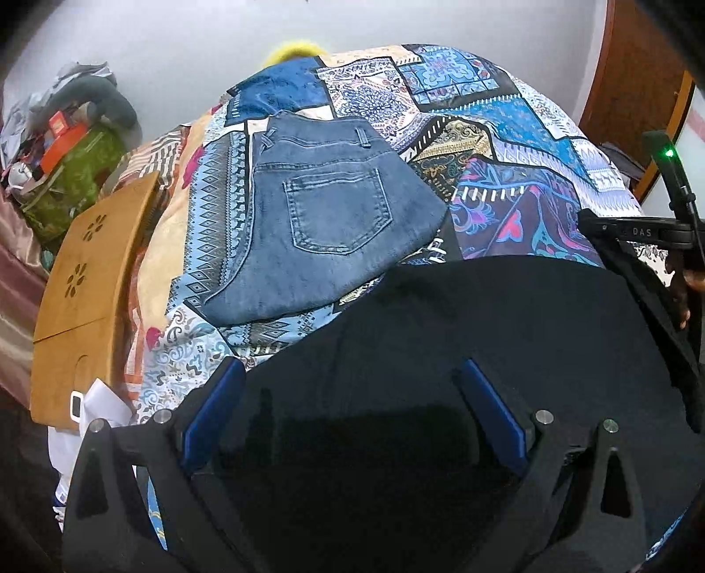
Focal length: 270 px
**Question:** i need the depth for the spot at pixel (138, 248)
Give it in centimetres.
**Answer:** 35.3 cm or so.

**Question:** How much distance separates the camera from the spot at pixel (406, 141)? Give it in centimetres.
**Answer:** 35.3 cm from the camera.

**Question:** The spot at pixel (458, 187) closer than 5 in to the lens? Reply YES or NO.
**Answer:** NO

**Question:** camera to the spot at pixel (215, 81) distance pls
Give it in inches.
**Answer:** It's 35.0 in away.

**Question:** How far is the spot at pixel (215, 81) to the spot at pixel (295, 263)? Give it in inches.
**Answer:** roughly 50.2 in

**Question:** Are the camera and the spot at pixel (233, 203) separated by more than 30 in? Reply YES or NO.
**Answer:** NO

